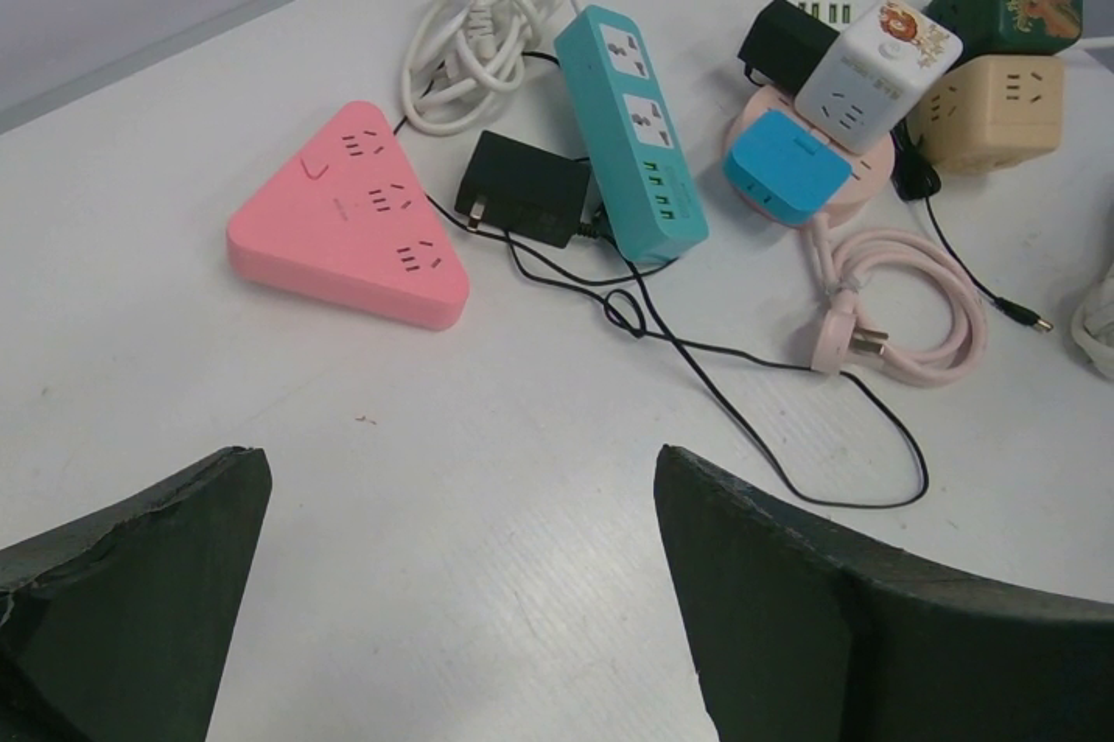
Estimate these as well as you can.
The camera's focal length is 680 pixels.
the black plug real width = 2.8 in
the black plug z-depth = 15.8 in
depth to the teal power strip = 15.6 in
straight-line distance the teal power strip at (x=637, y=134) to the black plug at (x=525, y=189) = 2.9 in
